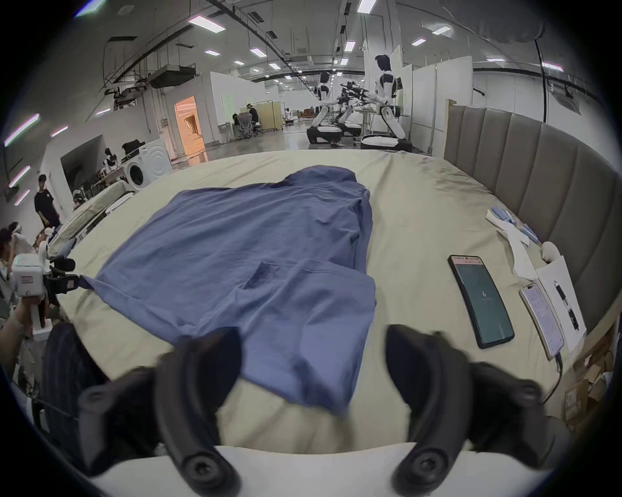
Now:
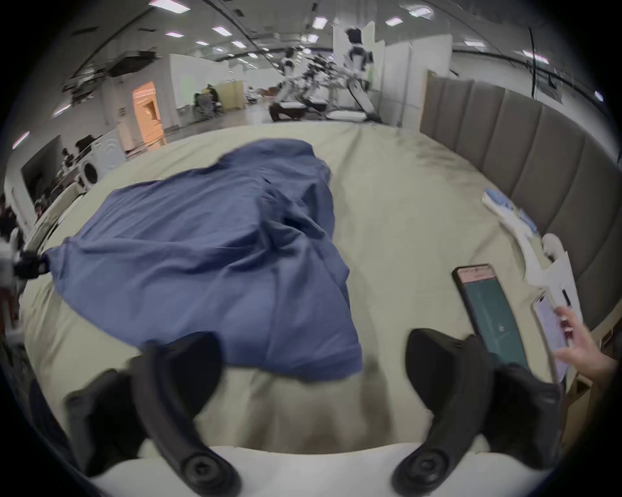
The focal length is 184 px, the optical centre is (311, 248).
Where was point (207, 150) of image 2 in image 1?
[265, 170]
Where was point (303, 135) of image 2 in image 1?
[346, 163]
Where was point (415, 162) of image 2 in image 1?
[434, 187]
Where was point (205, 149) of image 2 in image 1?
[262, 168]
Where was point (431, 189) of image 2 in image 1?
[443, 207]
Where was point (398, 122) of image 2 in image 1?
[429, 147]
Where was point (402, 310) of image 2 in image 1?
[413, 270]
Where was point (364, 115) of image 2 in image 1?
[397, 140]
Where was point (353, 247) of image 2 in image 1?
[385, 238]
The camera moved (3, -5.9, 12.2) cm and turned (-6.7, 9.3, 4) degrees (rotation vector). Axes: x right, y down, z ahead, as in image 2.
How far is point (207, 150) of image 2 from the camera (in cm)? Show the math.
Same point in image 1: (265, 170)
Lens distortion: too large to triangulate
Depth by eye ~ 45.5 cm
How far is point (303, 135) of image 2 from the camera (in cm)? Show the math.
Same point in image 1: (346, 163)
Lens distortion: too large to triangulate
Depth by eye ~ 51.3 cm
